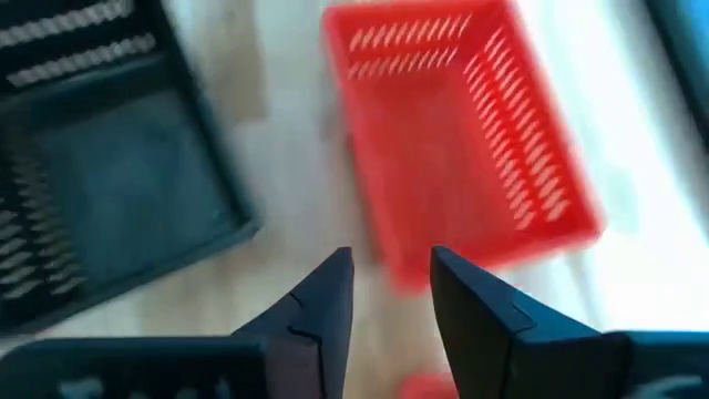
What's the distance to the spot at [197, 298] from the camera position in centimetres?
Approximately 20.3 centimetres.
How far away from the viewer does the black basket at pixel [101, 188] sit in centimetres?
Approximately 20.8 centimetres.
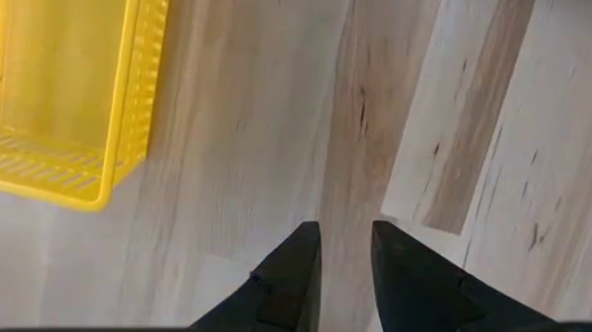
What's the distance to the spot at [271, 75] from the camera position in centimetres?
Approximately 22.7 centimetres.
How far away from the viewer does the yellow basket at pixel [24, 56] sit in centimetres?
Approximately 24.2 centimetres.
